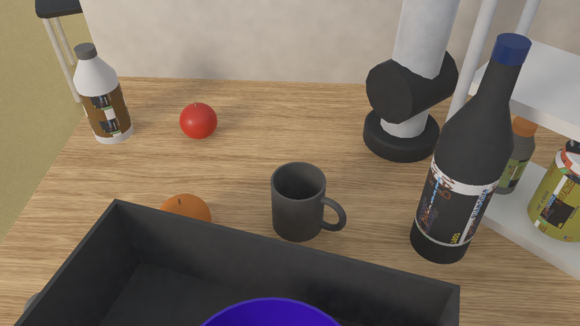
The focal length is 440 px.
How far back from the lens is the bottle at (101, 96)? -> The depth is 69.0 cm.
Guess how far the mug at (304, 212) is from the lens. -> The camera is 56.3 cm from the mug at (304, 212).
What distance separates the mug at (304, 212) from the bottle at (101, 96)? -> Roughly 37.7 cm in a straight line.
hey which is further back, the surface at (268, 275) or the surface at (139, 201) -> Looks like the surface at (139, 201).
Quick one: depth of the surface at (300, 58)? -> That's 85.6 cm.
distance from the surface at (401, 306) to the surface at (490, 152)? -> About 18.4 cm.
What is the distance between the camera and the surface at (359, 118)? -> Looks like 80.5 cm.
If I drew a straight line from the surface at (207, 258) to the surface at (300, 58), how long would it be? -> About 47.5 cm apart.
